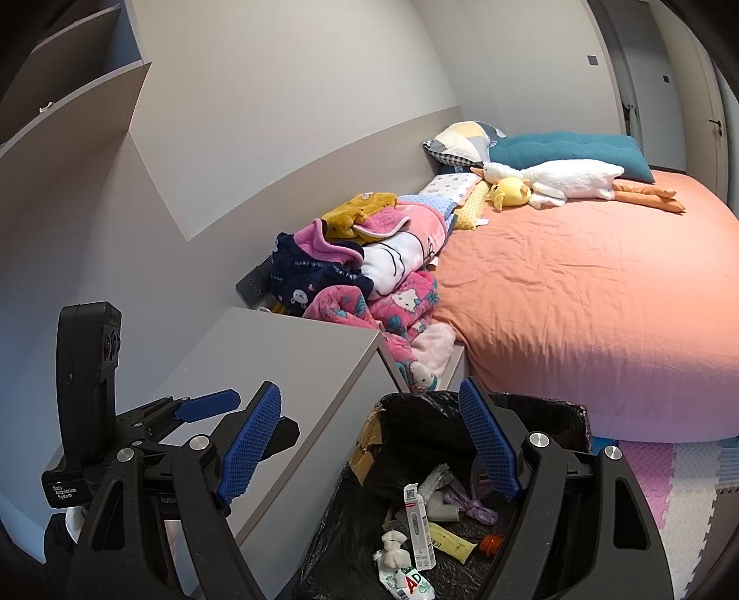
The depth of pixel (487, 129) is 1.477 m.
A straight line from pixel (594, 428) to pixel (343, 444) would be 0.715 m long.
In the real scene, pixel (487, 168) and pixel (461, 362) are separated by 1.113 m, point to point.
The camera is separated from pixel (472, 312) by 0.743 m.
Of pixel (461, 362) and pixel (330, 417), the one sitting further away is pixel (461, 362).
